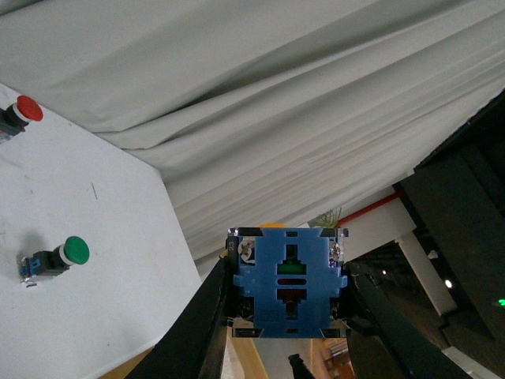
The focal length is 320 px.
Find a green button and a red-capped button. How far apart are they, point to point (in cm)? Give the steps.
Green button: pixel (76, 248), depth ≈ 38.9 cm
Red-capped button: pixel (30, 110), depth ≈ 42.4 cm
Difference across the image ≈ 20.0 cm
Depth difference = 42.4 − 38.9 = 3.5 cm
Total distance = √(difference across the image² + depth difference²) = √(20.0² + 3.5²) = 20.3 cm
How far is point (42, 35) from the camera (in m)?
0.43
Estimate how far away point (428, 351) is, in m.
0.06
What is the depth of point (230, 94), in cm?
72.3
